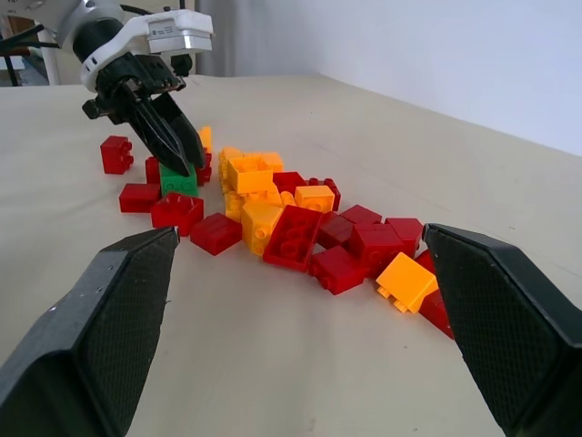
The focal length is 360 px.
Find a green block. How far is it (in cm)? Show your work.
Position in the image: (178, 180)
Opposite edges: (160, 179), (196, 179)
Size in pixels = 196 − 160 = 36 px
Physical size ≈ 3.1 cm
Depth = focal length × physical size ÷ size in pixels = 360 × 3.1 ÷ 36 = 31.0 cm
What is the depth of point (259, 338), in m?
0.215
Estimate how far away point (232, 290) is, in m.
0.246
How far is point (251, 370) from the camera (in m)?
0.195
